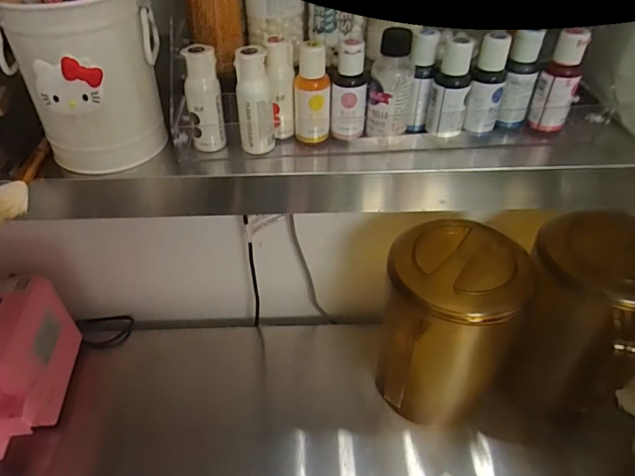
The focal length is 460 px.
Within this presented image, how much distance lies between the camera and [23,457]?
0.693 meters

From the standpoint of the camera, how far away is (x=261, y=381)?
1011mm

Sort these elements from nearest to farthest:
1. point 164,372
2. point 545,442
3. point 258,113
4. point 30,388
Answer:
point 258,113 < point 30,388 < point 545,442 < point 164,372

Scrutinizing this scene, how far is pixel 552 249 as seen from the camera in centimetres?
64.8

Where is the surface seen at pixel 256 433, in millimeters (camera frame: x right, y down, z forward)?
(-136, 435, 1023)

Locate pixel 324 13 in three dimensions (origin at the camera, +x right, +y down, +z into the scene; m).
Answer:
(0.004, -0.162, 0.336)

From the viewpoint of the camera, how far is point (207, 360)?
0.969m

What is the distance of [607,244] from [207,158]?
51.1 centimetres

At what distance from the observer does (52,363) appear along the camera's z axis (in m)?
0.705

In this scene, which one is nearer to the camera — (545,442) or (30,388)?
(30,388)

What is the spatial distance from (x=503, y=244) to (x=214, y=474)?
0.808 meters

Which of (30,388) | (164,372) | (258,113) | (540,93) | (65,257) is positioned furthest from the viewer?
(164,372)

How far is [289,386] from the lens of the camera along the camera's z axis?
1.019 meters

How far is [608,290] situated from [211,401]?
767 millimetres

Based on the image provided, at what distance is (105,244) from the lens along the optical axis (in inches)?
33.25

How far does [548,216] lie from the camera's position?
654 millimetres

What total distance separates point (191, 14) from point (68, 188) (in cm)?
15.9

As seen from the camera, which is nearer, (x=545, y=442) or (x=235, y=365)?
(x=545, y=442)

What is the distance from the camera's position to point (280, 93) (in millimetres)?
336

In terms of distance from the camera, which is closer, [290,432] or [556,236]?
[556,236]

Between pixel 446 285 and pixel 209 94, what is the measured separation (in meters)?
0.363

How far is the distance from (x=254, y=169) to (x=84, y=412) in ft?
2.493

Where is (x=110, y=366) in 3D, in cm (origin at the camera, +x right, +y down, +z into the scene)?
(-40.5, 25.1, 87.5)
